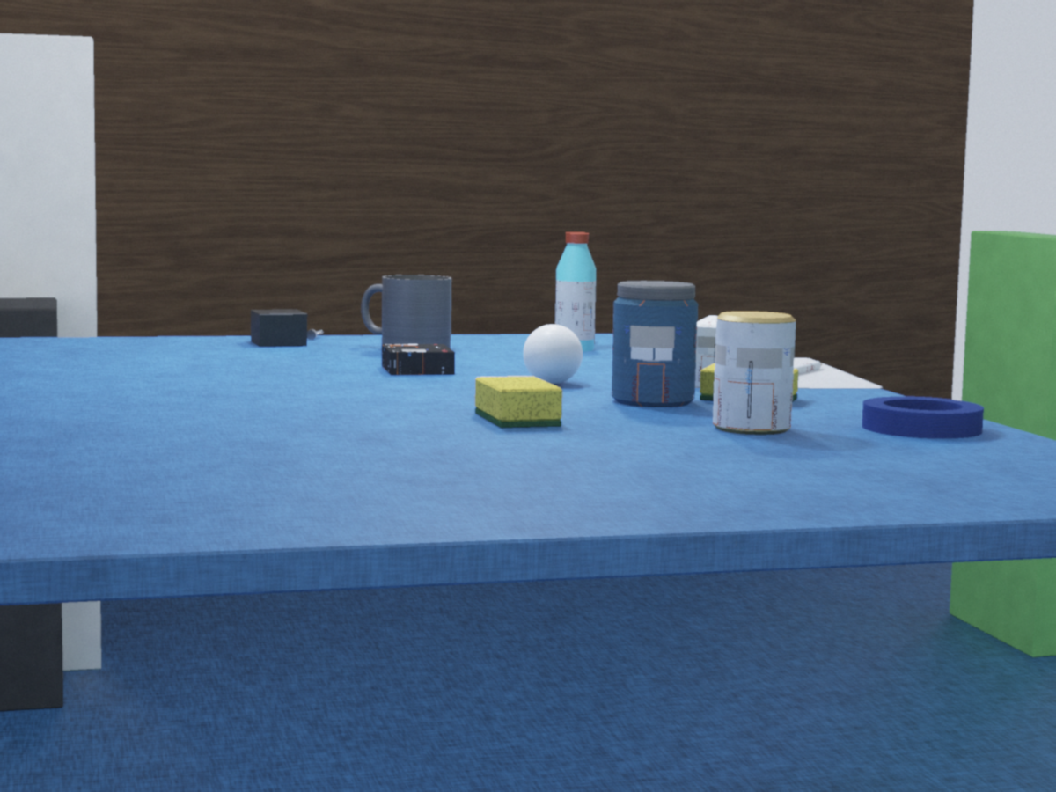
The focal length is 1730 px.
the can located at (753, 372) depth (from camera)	1.6 m
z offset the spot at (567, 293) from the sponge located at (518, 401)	0.6 m
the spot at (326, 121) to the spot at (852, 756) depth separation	2.0 m
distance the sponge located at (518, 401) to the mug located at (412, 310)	0.6 m
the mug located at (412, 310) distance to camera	2.2 m
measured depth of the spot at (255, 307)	5.2 m
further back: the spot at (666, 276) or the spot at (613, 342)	The spot at (666, 276)
